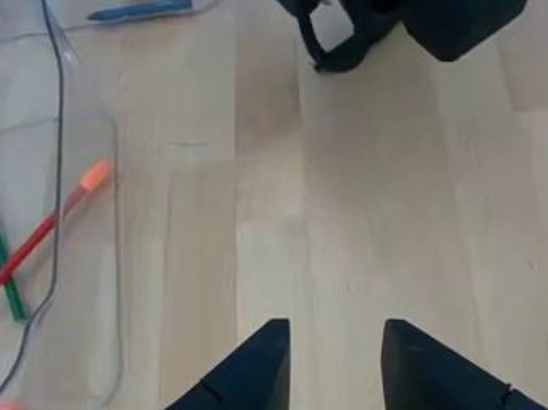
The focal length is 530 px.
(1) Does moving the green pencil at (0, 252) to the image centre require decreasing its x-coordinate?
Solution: no
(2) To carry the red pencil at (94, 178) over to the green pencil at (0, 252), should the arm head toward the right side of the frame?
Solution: no
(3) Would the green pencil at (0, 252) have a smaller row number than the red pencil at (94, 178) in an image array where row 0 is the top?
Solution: no
